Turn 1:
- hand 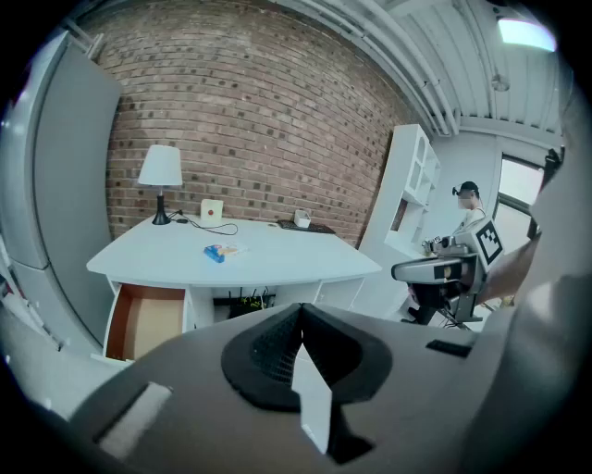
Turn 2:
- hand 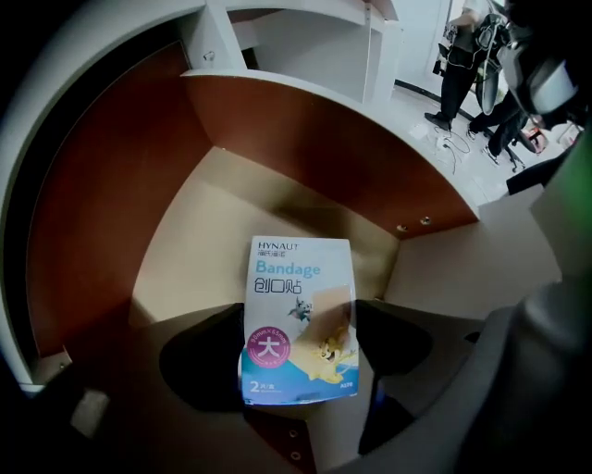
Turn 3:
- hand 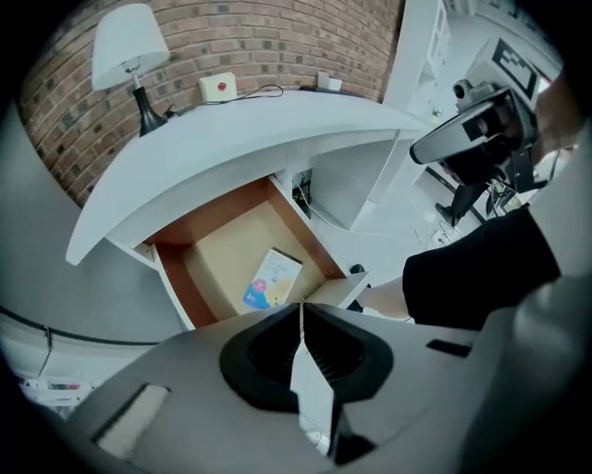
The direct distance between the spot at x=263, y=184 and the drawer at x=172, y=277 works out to 26.0 cm.
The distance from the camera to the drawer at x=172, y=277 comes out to 19.9 cm.
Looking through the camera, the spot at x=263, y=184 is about 29.3 cm away.
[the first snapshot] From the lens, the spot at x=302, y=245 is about 71.3 cm away.
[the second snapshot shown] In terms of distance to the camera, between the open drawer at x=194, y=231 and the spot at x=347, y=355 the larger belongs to the open drawer at x=194, y=231.
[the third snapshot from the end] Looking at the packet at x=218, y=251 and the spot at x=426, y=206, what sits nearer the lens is the packet at x=218, y=251.
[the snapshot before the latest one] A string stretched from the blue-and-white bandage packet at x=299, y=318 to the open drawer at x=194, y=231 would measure 14.4 cm.
